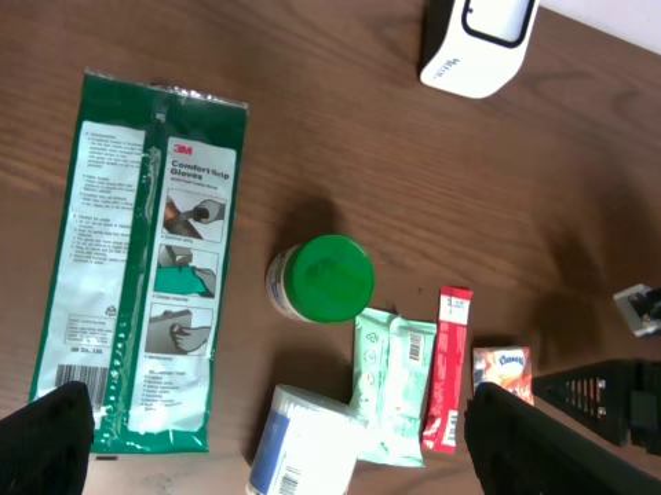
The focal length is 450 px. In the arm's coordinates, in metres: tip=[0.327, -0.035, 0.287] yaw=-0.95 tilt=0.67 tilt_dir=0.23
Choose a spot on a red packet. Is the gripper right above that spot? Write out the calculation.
Red packet: pixel (442, 418)
Going straight down, the gripper lands at: (176, 339)
Offset right in the image: about 0.249 m
Offset up in the image: about -0.075 m
Image right, in the arm's axes = (cos(yaw), sin(yaw)) = (cos(-0.95), sin(-0.95)) = (0.582, -0.813)
Image up, in the arm's axes = (-sin(yaw), cos(yaw)) = (0.813, 0.582)
Move = offset right * image right + offset up * image up = 0.249 * (0.582, -0.813) + (-0.075) * (0.813, 0.582) = (0.084, -0.246) m
New position = tip + move = (0.327, -0.035) + (0.084, -0.246) = (0.411, -0.281) m
Length of the move = sqrt(0.084^2 + (-0.246)^2) = 0.260 m
Lined up (within 0.02 m)? 0.260 >= 0.02, so no
